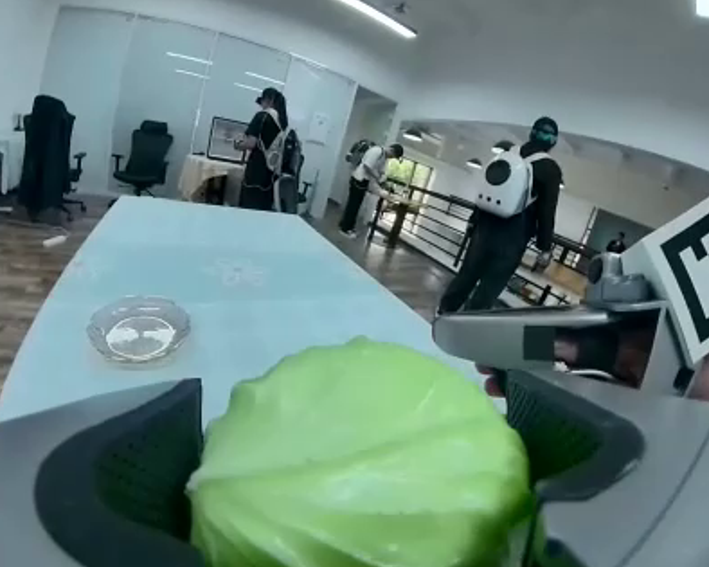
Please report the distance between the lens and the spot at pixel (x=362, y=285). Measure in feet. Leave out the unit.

2.5

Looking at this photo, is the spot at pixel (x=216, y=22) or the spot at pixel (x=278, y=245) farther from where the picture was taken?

spot at pixel (x=216, y=22)

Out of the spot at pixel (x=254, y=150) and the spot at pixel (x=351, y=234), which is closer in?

spot at pixel (x=254, y=150)

